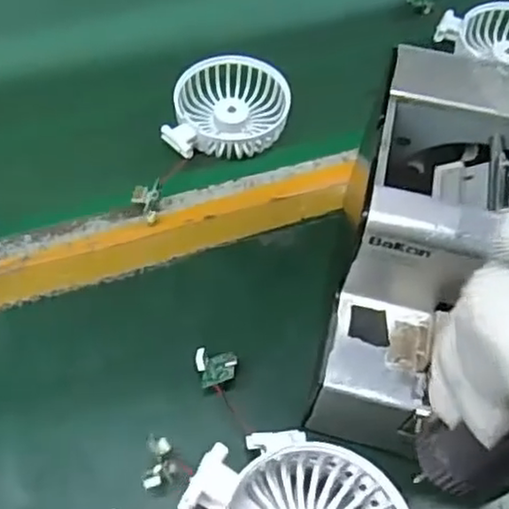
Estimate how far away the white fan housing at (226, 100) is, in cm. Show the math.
Edge pixels: (161, 127), (285, 127)
Actual size ~ 9.7 cm
Apparent size = 285 - 161 = 124 px
Focal length ~ 660 px
Depth = focal length * actual size / apparent size = 660 * 9.7 / 124 = 51.6 cm
